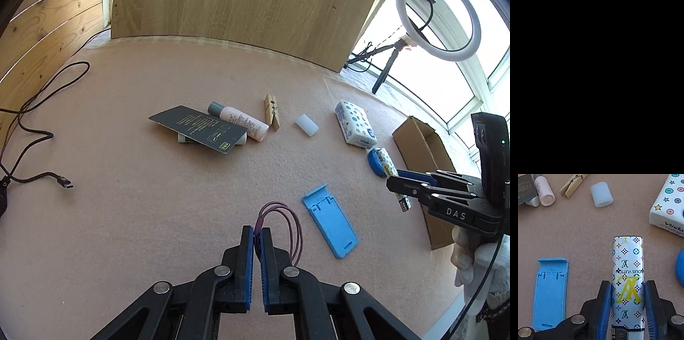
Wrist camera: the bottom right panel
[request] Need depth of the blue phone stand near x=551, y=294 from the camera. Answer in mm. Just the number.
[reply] 162
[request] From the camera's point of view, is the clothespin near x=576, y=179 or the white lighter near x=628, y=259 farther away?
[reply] clothespin
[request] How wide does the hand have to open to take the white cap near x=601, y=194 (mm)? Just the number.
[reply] 22
